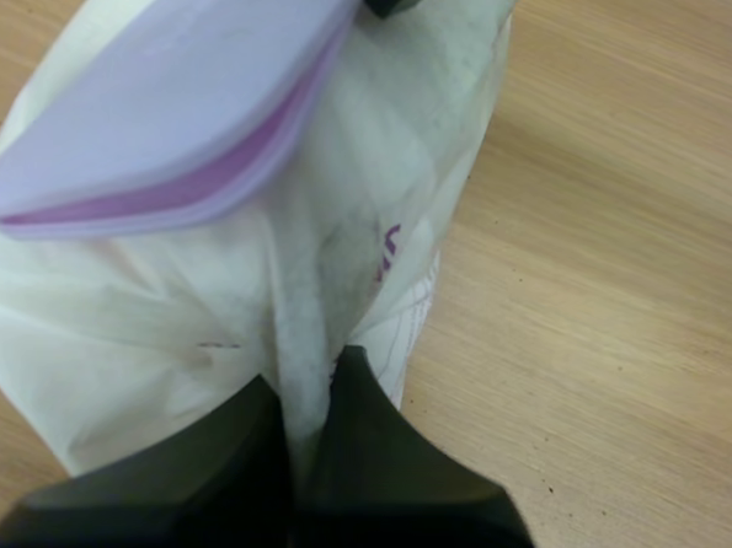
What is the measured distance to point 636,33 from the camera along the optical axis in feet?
0.846

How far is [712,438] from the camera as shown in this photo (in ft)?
0.530

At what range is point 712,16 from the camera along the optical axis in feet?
0.918

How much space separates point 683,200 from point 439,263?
0.412 feet

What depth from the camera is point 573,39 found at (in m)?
0.244

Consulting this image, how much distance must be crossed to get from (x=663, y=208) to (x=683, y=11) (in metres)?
0.156

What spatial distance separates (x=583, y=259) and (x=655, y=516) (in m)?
0.091

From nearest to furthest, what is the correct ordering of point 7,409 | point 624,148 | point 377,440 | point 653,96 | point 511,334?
point 377,440 → point 7,409 → point 511,334 → point 624,148 → point 653,96

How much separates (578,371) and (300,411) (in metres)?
0.111

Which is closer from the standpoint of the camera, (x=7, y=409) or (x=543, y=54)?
(x=7, y=409)

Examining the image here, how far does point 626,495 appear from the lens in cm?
14.7

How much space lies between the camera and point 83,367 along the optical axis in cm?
13.8

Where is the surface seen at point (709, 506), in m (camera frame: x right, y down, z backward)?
(0.111, 0.076, -0.151)

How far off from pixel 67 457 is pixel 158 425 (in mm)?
25

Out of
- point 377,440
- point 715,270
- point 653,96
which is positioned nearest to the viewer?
point 377,440

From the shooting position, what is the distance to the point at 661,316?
180 mm

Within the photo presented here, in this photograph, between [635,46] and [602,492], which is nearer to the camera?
[602,492]

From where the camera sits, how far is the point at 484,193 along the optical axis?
0.189 m

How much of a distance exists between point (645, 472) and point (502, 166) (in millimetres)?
123

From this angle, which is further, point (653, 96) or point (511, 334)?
point (653, 96)

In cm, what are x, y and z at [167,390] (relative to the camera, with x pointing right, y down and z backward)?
(-5.7, 3.3, -13.8)

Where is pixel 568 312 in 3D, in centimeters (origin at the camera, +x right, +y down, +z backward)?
(7.4, 1.4, -17.2)

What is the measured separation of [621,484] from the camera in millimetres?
149
